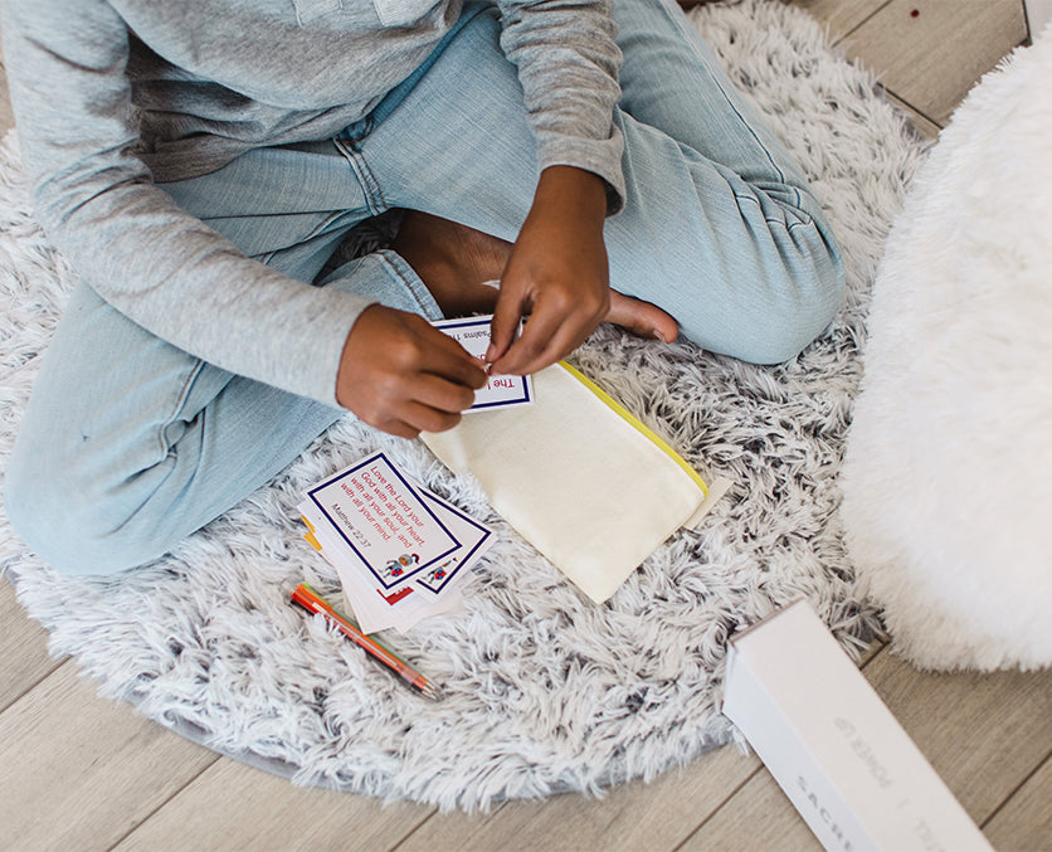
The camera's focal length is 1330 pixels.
Prompt: Now find how far the canvas pouch at <578, 477> is from the colored pencil at <365, 642>.
[A] 21 centimetres
[B] 42 centimetres
[C] 5 centimetres
[D] 10 centimetres
Response: A

Prompt: From where this photo was taken, how far away is point <227, 700>?
[A] 97 centimetres
[B] 187 centimetres
Response: A

Prompt: what is distance of the stack of cards at <393, 544> to the camera
[A] 100 centimetres
[B] 59 centimetres
Response: A

Prompt: Measure the straight-line distance from the stack of cards at <393, 544> to point <227, 700>.
[A] 6 centimetres
[B] 17 centimetres
[C] 3 centimetres
[D] 10 centimetres
Response: B

Prompt: Distance from camera to the colored pencil at <365, 642>: does it exceed 48 centimetres?
[A] Yes
[B] No
Response: A

Prompt: Could you tell me how far apart point <287, 230> and point <204, 181> really are?
[A] 3 centimetres
[B] 4 centimetres
[C] 5 centimetres
[D] 7 centimetres
Response: D

Prompt: Estimate depth: the canvas pouch at <578, 477>.
[A] 103 centimetres
[B] 50 centimetres
Response: A

Prompt: Point <671, 312>: less than 47 centimetres from camera?
[A] Yes
[B] No
Response: B

